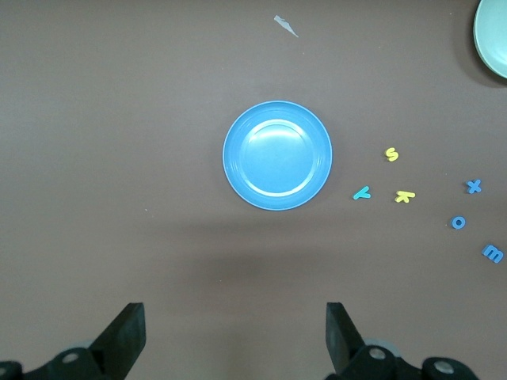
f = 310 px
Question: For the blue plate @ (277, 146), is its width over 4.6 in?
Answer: yes

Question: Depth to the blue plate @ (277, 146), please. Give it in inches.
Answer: roughly 22.5 in

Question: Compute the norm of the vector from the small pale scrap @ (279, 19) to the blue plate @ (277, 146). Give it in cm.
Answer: roughly 22.6 cm

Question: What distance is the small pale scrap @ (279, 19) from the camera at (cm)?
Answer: roughly 54.9 cm

